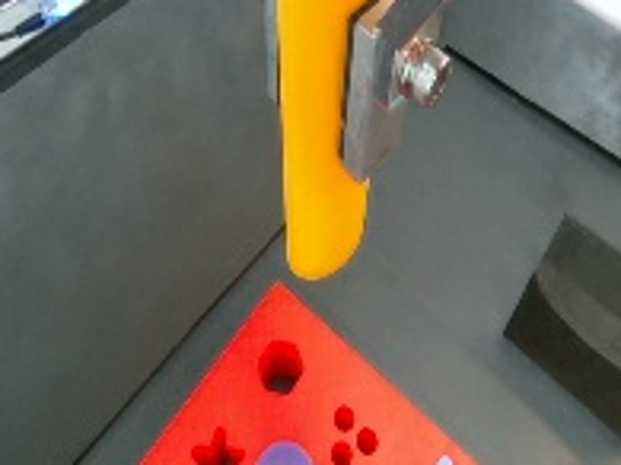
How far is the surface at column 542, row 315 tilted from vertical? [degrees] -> 1
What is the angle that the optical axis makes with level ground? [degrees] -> 54
